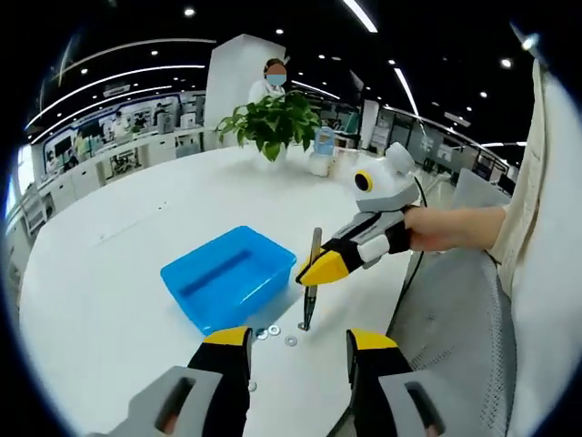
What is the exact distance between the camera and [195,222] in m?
0.39

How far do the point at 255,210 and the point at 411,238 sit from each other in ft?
1.19

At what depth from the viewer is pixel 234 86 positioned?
2.04 m

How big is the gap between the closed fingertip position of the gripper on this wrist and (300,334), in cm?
13.2

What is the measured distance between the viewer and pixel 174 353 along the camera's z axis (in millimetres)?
166

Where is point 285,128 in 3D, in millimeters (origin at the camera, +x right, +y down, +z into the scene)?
(-57, -370, 587)

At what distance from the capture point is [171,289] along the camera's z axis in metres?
0.19

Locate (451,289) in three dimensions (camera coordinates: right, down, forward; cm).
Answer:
(23.6, 8.5, 22.5)

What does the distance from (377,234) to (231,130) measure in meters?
0.64

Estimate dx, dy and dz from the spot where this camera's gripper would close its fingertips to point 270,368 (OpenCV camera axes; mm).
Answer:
(-40, 96, 68)

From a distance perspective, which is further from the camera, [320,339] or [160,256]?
[160,256]

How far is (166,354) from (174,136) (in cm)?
271.8

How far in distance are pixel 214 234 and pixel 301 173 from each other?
497 millimetres

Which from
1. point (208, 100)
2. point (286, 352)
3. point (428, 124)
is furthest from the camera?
point (428, 124)

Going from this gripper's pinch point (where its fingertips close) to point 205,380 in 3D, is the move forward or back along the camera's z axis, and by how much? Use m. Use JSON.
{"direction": "back", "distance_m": 0.065}

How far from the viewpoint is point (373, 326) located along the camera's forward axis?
0.25 metres

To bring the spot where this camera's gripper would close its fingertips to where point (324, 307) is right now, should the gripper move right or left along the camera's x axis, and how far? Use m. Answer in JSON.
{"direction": "right", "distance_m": 0.030}

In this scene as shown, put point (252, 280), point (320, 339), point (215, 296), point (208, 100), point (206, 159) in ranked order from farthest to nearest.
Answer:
1. point (208, 100)
2. point (206, 159)
3. point (252, 280)
4. point (215, 296)
5. point (320, 339)

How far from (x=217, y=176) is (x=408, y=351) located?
750mm

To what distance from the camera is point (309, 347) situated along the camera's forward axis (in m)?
0.21

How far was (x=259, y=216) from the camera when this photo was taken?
17.65 inches

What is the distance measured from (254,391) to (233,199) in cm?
46.0

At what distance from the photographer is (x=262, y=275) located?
0.985 ft

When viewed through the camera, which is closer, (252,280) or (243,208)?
(252,280)

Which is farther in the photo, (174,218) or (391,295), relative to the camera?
(174,218)

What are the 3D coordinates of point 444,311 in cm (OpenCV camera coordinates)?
(21.8, 11.6, 21.6)

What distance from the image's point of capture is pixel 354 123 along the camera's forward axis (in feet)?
5.46
